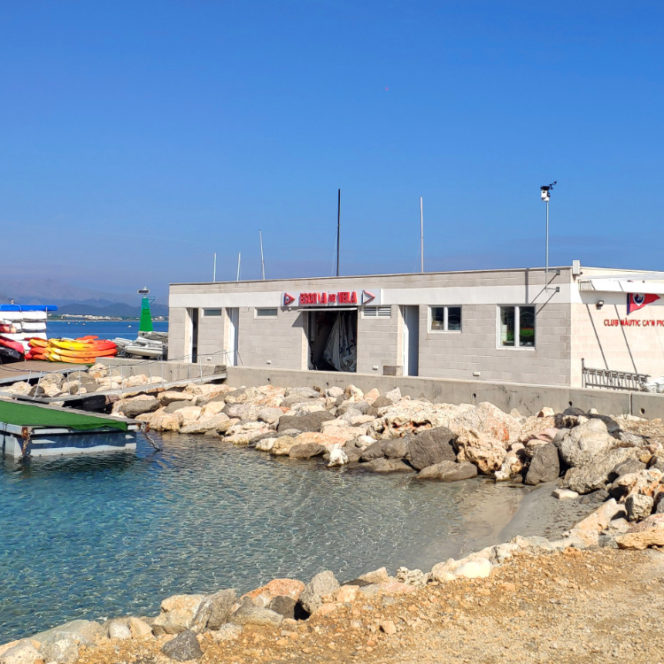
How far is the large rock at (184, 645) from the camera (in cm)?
633.2
